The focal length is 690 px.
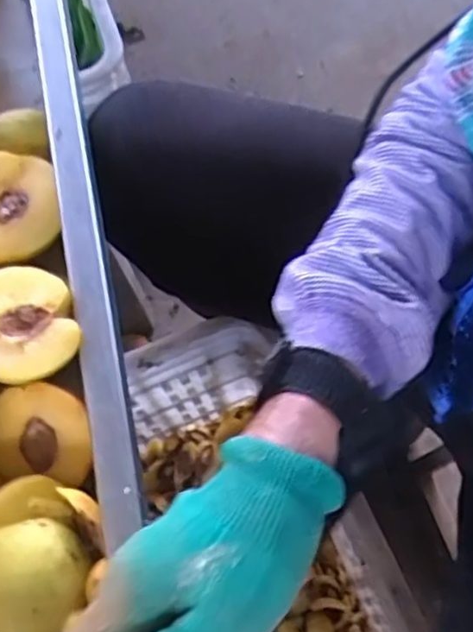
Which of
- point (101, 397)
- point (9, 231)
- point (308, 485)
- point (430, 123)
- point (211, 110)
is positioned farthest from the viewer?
point (211, 110)

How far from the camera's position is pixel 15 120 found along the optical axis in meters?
0.493

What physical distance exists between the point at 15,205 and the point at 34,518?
0.200m

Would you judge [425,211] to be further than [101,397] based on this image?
No

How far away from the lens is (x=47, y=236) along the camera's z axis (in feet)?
1.456

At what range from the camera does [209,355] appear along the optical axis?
60.1 cm

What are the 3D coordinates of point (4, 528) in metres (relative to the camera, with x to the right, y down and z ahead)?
(-0.119, 0.110, 0.357)

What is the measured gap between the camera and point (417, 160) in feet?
1.064

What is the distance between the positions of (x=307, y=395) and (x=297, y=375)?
0.44 inches

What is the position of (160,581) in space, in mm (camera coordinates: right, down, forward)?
(-28, 97, 250)

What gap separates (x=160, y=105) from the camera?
18.92 inches

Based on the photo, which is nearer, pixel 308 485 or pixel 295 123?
pixel 308 485

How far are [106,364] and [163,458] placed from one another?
1.254 feet

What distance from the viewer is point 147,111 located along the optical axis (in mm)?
479

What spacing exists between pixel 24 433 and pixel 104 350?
64mm

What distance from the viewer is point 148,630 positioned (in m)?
0.245

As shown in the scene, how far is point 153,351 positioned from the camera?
57.3 centimetres

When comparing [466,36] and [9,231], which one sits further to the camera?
[9,231]

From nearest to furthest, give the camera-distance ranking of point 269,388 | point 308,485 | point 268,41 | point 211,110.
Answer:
point 308,485 < point 269,388 < point 211,110 < point 268,41

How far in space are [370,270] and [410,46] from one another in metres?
0.825

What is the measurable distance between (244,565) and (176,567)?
26 millimetres

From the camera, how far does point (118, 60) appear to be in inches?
27.43

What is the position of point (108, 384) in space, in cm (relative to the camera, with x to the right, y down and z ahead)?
(-6.9, 3.8, 37.9)
